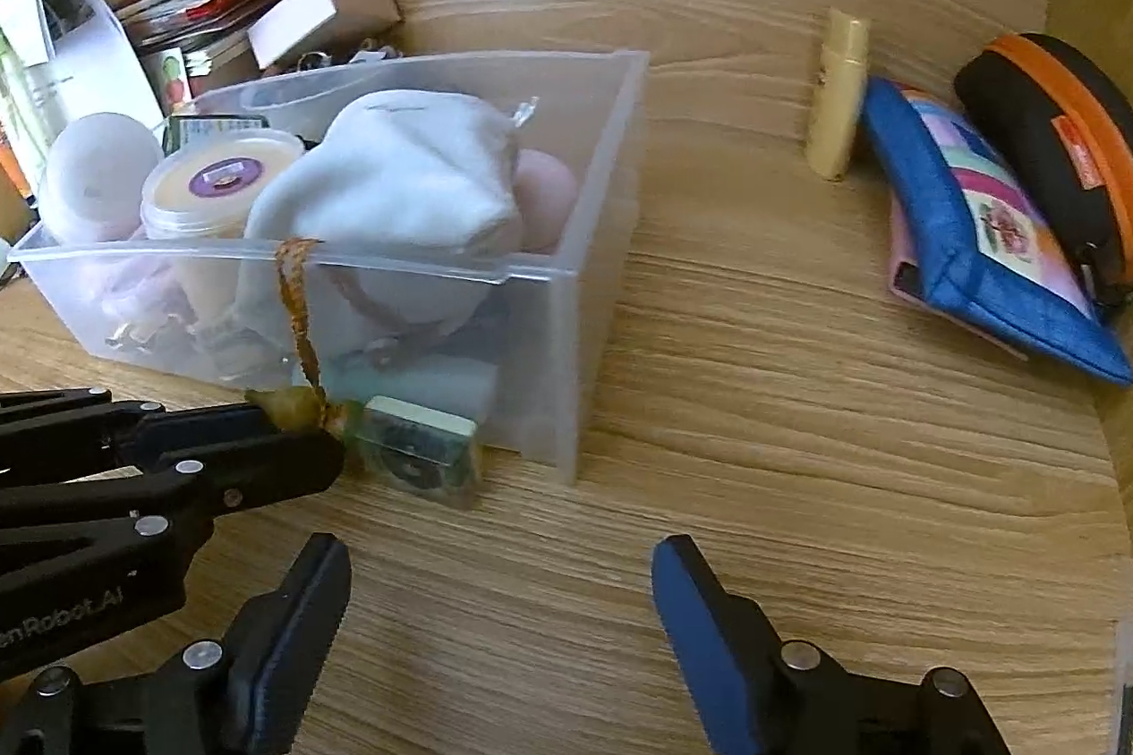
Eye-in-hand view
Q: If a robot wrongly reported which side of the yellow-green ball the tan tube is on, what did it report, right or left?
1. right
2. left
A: 2
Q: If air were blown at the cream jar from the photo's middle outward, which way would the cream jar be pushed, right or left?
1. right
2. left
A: 2
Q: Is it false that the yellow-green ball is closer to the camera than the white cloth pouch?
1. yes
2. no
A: 1
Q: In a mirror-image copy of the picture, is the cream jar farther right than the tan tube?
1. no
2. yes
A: 2
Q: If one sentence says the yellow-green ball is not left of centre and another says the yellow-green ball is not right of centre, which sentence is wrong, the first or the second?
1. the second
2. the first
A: 2
